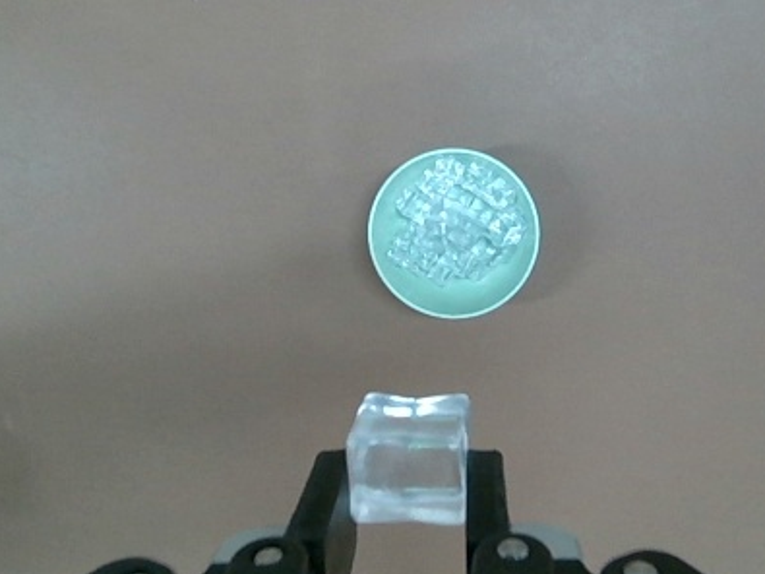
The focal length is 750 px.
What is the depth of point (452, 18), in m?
0.621
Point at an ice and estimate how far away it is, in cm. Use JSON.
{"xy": [407, 443], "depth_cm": 15.2}
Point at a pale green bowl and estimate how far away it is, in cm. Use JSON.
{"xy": [463, 297], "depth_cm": 61.3}
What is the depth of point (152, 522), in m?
0.688
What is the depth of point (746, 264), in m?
0.630
